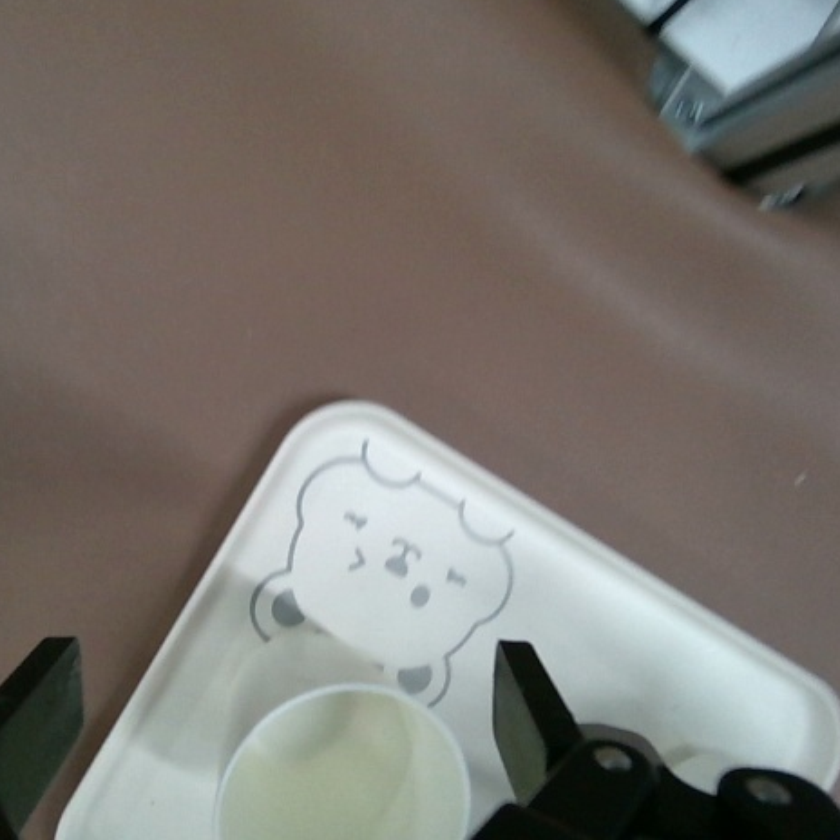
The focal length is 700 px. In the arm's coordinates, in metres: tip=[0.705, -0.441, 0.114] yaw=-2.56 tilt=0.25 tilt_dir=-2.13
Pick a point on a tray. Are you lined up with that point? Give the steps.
Tray: at (652, 643)
Spot straight below the gripper: (240, 579)
Gap right in the image ≈ 0.182 m
Gap up in the image ≈ -0.041 m
Image right, in the arm's axes = (cos(yaw), sin(yaw)) = (cos(-2.56), sin(-2.56)) = (-0.836, -0.549)
Image up, in the arm's axes = (-sin(yaw), cos(yaw)) = (0.549, -0.836)
Move = gap right * image right + gap up * image up = 0.182 * (-0.836, -0.549) + (-0.041) * (0.549, -0.836) = (-0.175, -0.066) m
Goal = tip + move = (0.705, -0.441) + (-0.175, -0.066) = (0.530, -0.507) m
Distance to move = sqrt((-0.175)^2 + (-0.066)^2) = 0.187 m
Lined up (within 0.02 m)? 0.187 >= 0.02, so no
